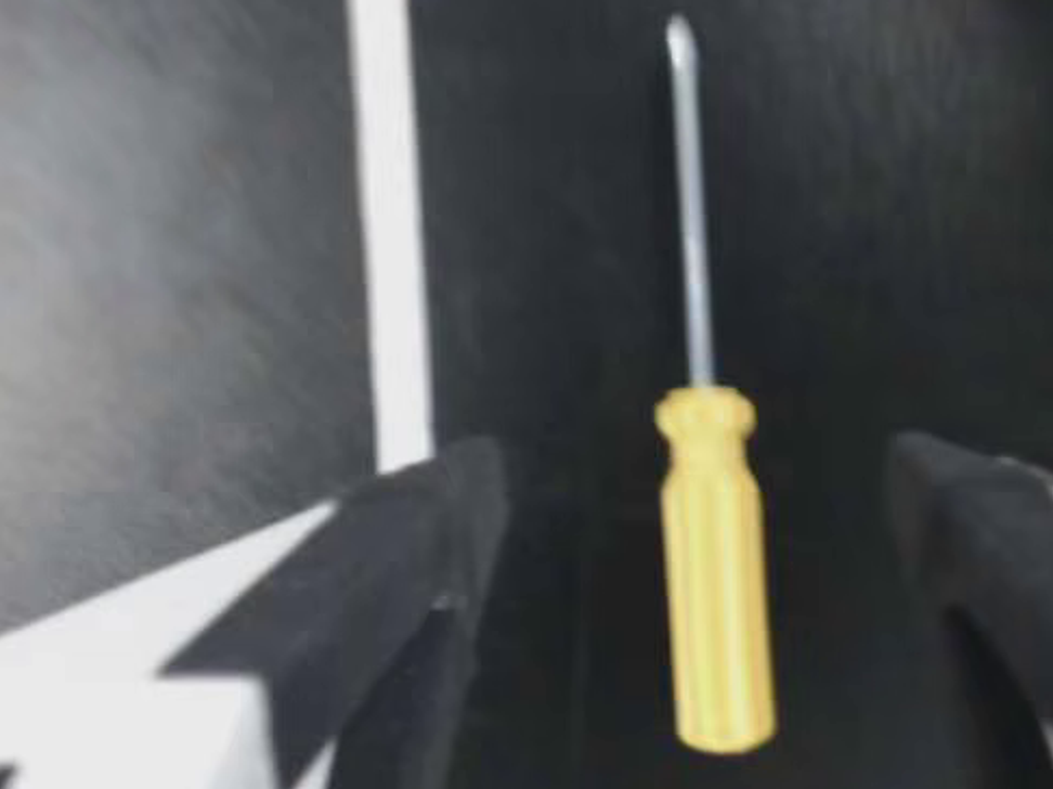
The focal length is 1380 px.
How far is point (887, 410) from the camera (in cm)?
27.8
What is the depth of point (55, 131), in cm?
26.7
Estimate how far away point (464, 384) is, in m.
0.272
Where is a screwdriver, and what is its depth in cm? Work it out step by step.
Position in the image: (711, 499)
Edge pixels: (678, 18), (728, 753)
Apparent size = sqrt((728 - 678)^2 + (753 - 18)^2) = 737 px
Actual size: about 14.5 cm
Depth = focal length * actual size / apparent size = 1380 * 14.5 / 737 = 27.2 cm
